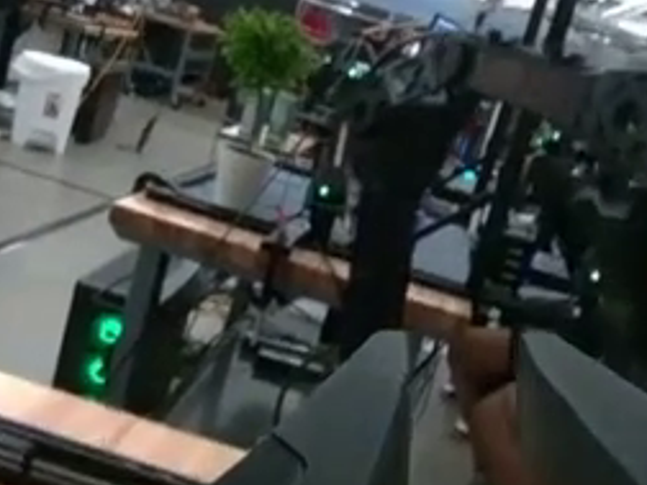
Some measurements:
the spot at (52,286) depth (from camera) ... 3485 millimetres
the spot at (622,473) camera range ... 68 millimetres
the spot at (145,460) distance from lens ... 809 millimetres
camera range to the spot at (550,350) ... 97 millimetres
estimated depth of the spot at (365,427) ... 76 millimetres
camera-to-spot at (181,219) distance ... 1852 millimetres
lens-to-spot at (39,298) distance ... 3343 millimetres
